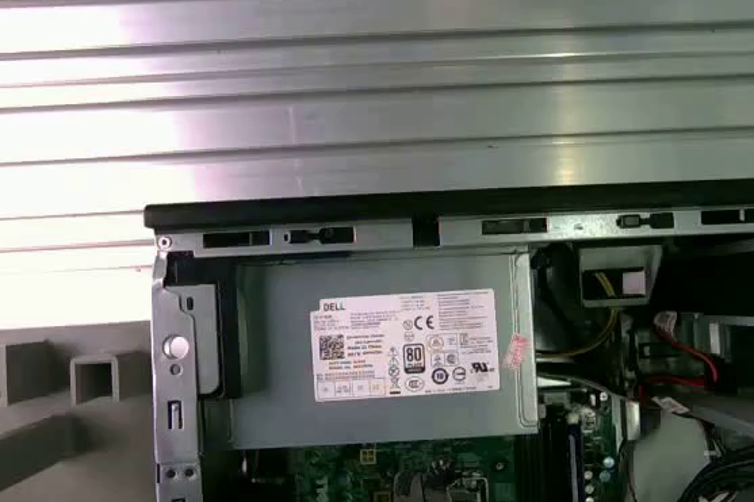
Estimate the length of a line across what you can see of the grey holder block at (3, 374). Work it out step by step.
Real span ≈ 3.7 cm
Edge pixels: (2, 346), (6, 405)
Span in pixels = √((6 − 2)² + (405 − 346)²) = 59 px
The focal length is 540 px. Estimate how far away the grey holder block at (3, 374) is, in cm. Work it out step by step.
Distance = focal length × real span / span in pixels = 540 × 3.7 / 59 = 33.9 cm
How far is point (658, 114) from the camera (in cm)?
39.1
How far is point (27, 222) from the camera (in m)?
0.38
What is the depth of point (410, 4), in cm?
38.9
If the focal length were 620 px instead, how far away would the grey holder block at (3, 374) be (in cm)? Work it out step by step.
Distance = focal length × real span / span in pixels = 620 × 3.7 / 59 = 38.9 cm
